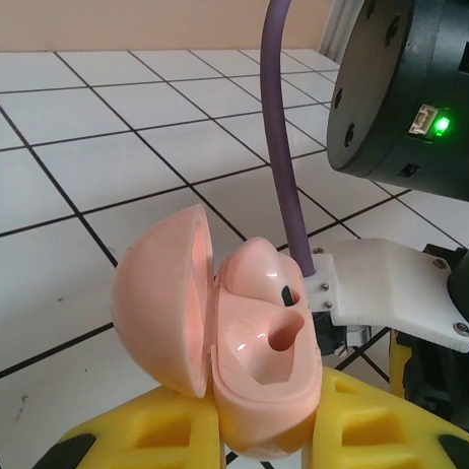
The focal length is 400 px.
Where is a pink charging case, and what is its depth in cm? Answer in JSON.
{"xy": [187, 324], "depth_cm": 6.3}
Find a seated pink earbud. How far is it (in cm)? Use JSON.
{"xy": [257, 276], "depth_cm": 8.5}
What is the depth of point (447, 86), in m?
0.088
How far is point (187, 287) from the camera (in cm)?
6.5
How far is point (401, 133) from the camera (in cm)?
9.5
